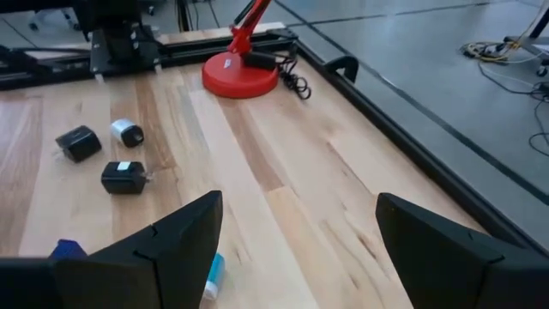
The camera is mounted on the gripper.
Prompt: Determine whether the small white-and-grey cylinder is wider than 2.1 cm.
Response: Yes

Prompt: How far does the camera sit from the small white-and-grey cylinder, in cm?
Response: 38.6 cm

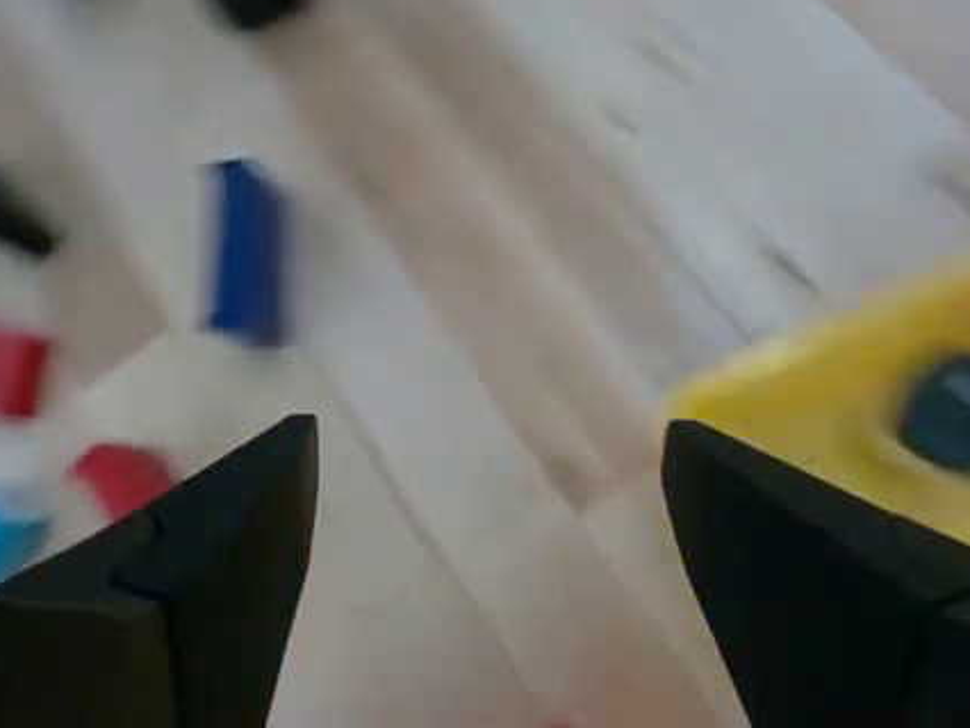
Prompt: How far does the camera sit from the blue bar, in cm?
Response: 25.4 cm

